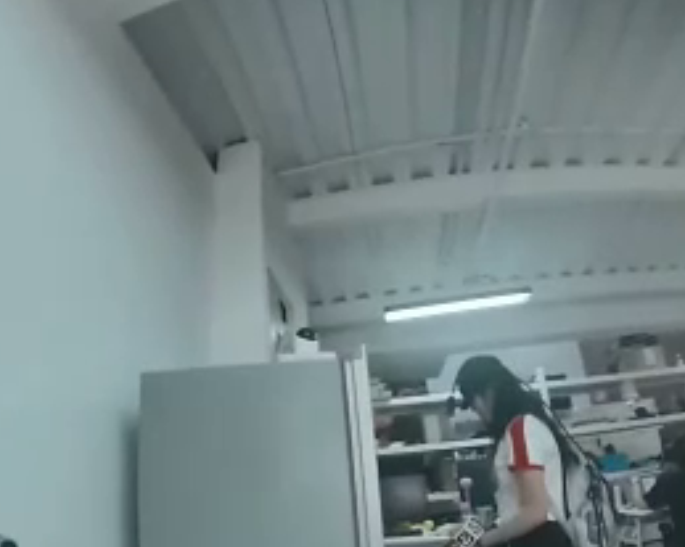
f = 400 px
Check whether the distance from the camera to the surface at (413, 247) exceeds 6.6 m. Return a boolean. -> False
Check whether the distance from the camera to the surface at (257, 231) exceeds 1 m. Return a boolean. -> True
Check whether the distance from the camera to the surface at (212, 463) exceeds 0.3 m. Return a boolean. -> True
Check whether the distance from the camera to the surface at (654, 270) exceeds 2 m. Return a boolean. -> True
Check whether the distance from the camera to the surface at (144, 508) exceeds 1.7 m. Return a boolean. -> False
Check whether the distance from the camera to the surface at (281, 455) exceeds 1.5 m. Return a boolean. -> False
